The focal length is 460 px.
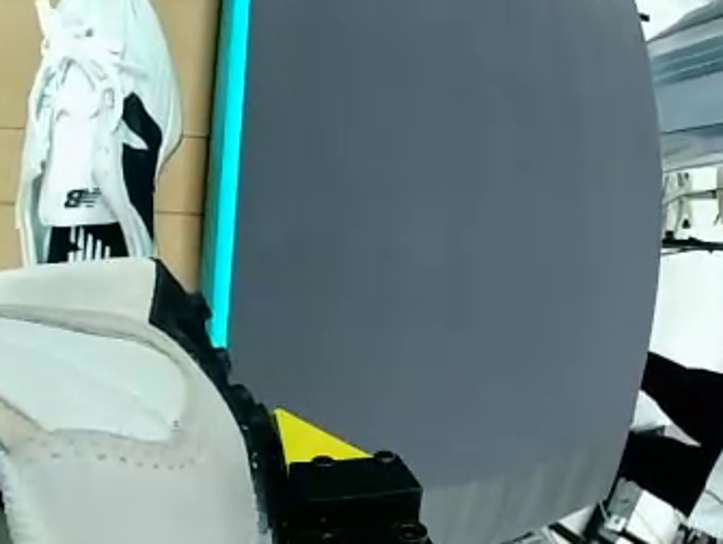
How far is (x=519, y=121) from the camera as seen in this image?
467 mm

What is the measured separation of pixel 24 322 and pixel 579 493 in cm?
75.3

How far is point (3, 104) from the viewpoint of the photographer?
0.26 metres

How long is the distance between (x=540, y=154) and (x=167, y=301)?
1.555ft

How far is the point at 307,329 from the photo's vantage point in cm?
38.9

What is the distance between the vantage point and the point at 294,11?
0.36 m

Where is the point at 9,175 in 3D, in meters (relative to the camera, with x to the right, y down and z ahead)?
(-0.271, -0.074, 0.273)

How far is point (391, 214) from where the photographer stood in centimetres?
41.1

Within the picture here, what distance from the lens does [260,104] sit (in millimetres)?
356

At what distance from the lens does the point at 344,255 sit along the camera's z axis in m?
0.40

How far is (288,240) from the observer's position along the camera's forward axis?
37.5 cm

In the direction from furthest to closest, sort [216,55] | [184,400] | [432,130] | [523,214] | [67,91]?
[523,214], [432,130], [216,55], [67,91], [184,400]

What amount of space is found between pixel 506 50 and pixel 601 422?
0.51 meters

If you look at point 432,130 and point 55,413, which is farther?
point 432,130

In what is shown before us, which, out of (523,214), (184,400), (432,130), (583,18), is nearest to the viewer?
(184,400)

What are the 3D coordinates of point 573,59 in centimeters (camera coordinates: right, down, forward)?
(29.4, -25.9, 50.6)

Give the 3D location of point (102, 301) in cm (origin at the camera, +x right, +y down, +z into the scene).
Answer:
(-6.2, 0.8, 9.7)

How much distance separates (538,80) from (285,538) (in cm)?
53.5

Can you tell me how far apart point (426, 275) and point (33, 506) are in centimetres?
40.1

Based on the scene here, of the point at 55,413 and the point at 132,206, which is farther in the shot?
the point at 132,206

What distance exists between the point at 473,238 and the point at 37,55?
43.5 centimetres

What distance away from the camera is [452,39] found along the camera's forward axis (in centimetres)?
42.7
